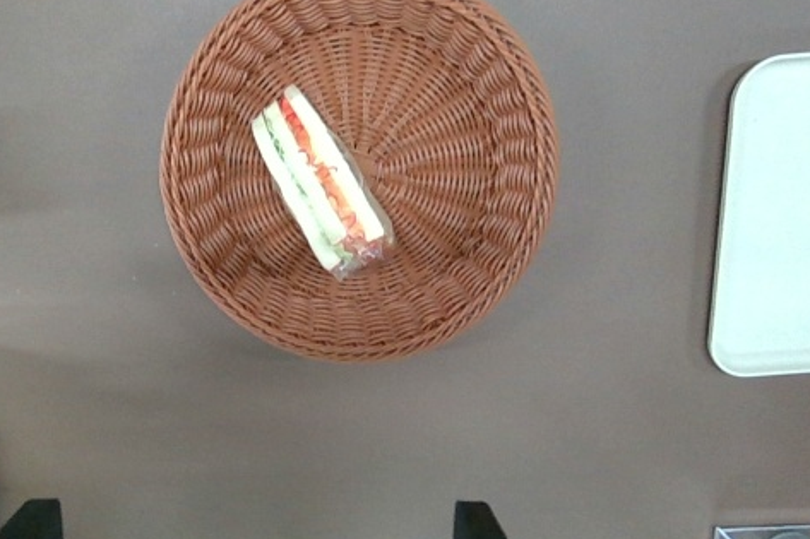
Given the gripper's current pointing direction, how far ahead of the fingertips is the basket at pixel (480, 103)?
37.7 centimetres from the fingertips.
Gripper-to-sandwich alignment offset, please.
Just 2.0 centimetres right and 7.9 centimetres up.
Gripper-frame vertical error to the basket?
It's 14.3 centimetres up.
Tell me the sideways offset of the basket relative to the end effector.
Around 14.4 centimetres right.
